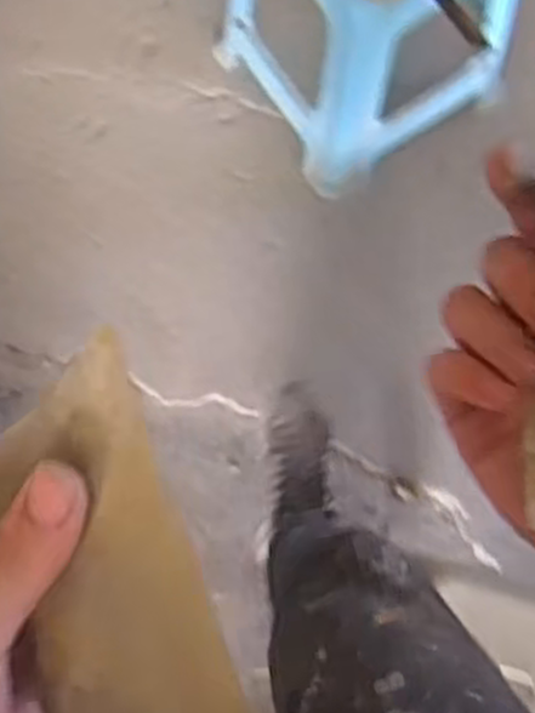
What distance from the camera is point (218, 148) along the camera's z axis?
1.72 m

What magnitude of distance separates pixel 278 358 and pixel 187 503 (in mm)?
295

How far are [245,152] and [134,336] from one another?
39.2 cm

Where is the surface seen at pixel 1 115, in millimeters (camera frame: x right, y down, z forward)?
(-477, -430, 1718)

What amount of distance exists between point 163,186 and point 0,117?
321 mm

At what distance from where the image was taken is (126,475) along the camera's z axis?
0.28m

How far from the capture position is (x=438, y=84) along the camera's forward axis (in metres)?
1.53

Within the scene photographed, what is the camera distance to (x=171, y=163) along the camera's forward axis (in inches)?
67.15

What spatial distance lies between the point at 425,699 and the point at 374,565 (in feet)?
0.65

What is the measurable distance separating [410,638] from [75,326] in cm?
96.5

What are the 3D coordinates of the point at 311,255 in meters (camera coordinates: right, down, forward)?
(0.074, -0.175, 1.685)

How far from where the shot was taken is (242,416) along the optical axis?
162.9 centimetres

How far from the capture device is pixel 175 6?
169.3 centimetres

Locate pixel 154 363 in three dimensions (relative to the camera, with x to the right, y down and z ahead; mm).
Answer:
(-190, 12, 1611)

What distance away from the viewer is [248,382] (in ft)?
5.40

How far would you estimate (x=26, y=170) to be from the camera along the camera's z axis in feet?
5.55

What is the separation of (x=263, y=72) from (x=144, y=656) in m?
1.45

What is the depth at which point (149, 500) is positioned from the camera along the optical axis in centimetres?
27.7
